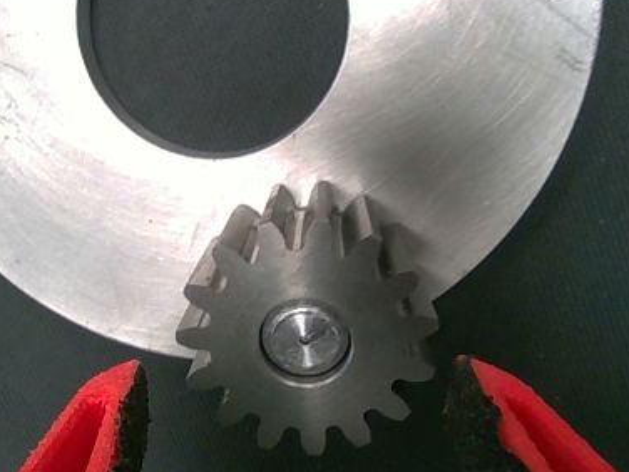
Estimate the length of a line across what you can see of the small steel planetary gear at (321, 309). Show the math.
Actual size ~ 3.7 cm
Edges: (253, 414), (377, 225)
Size in pixels = sqrt((377 - 253)**2 + (414 - 225)**2) = 226 px
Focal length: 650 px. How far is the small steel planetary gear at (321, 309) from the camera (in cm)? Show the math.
Distance = focal length * actual size / size in pixels = 650 * 3.7 / 226 = 10.6 cm
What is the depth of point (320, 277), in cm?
9.9
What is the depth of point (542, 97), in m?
0.12
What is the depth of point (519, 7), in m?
0.11
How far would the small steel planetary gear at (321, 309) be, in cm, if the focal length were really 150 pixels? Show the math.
Distance = focal length * actual size / size in pixels = 150 * 3.7 / 226 = 2.5 cm
